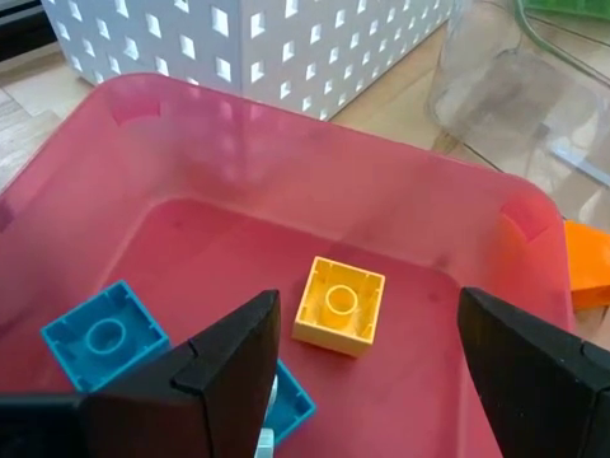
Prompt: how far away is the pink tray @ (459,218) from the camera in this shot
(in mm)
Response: 183 millimeters

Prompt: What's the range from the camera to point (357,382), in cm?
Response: 17.5 centimeters

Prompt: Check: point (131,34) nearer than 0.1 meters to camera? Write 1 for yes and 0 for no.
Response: 0

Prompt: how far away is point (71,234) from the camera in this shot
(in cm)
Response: 17.1 centimeters

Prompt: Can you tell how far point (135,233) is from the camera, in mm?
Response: 205 millimeters

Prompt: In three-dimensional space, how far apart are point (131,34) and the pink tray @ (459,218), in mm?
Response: 172 millimeters

